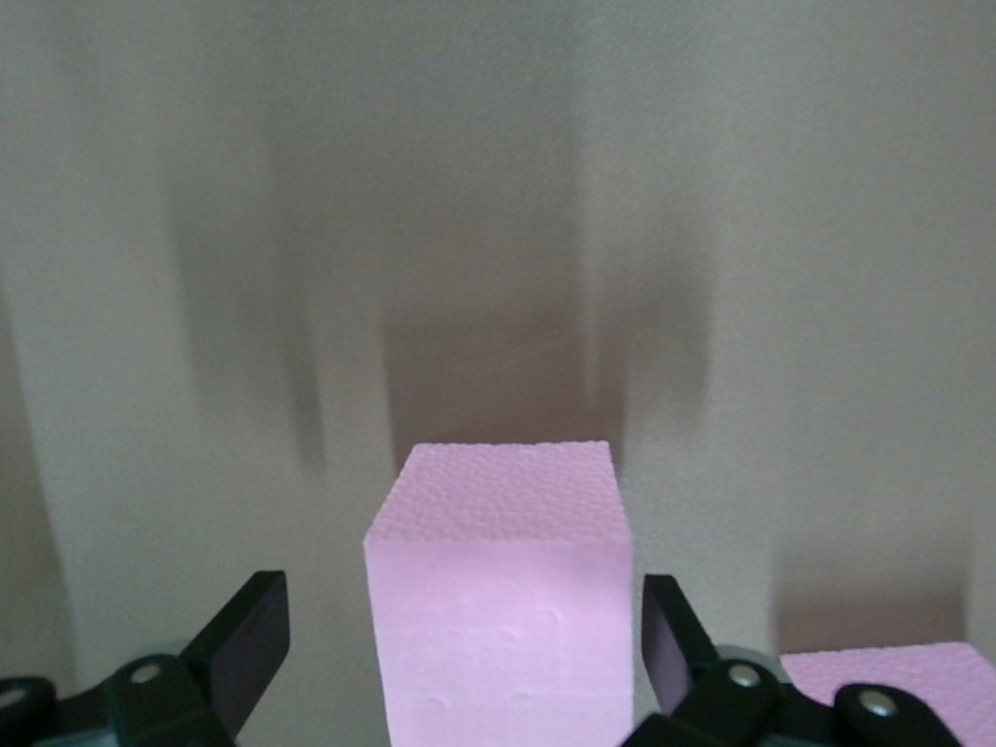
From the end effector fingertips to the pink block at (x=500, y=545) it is 0.044 m.
